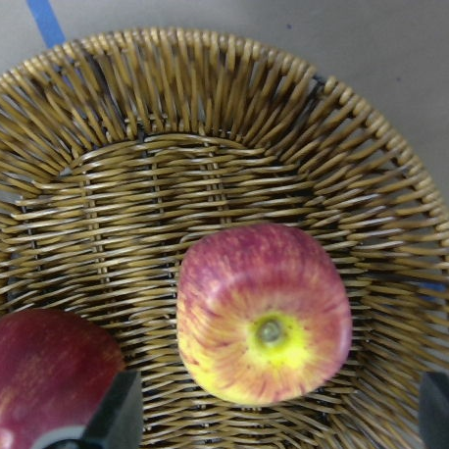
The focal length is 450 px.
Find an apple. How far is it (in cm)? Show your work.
Pixel: (264, 321)
Opposite edges: (264, 224), (264, 405)
Apparent span = 405 - 224 = 181 px
Actual span: about 6.4 cm
Distance = focal length * actual span / apparent span = 450 * 6.4 / 181 = 15.9 cm
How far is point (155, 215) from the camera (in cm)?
21.0
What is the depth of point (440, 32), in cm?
20.2
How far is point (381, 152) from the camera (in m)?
0.185
